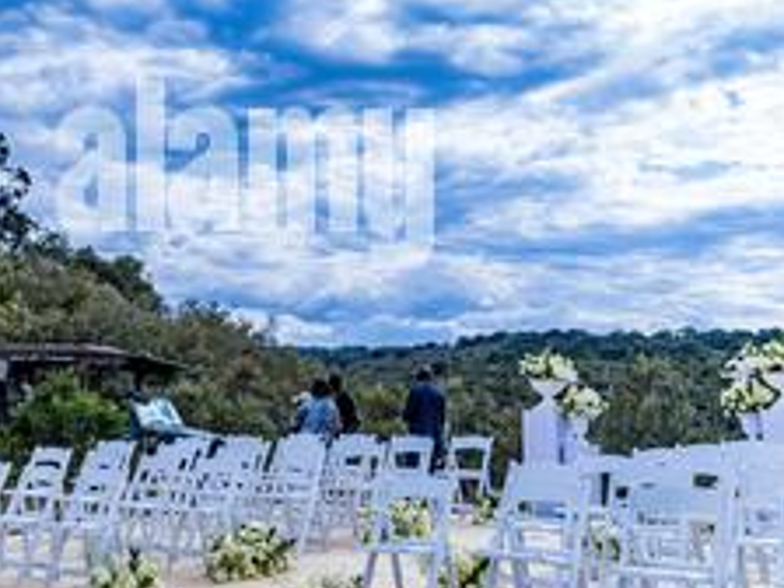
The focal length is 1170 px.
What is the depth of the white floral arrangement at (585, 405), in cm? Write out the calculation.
Edges: (559, 402), (606, 402)
Actual size ≈ 38.2 cm
Size in the image = 606 - 559 = 47 px
Distance from the camera = focal length * actual size / size in the image = 1170 * 38.2 / 47 = 950.9 cm
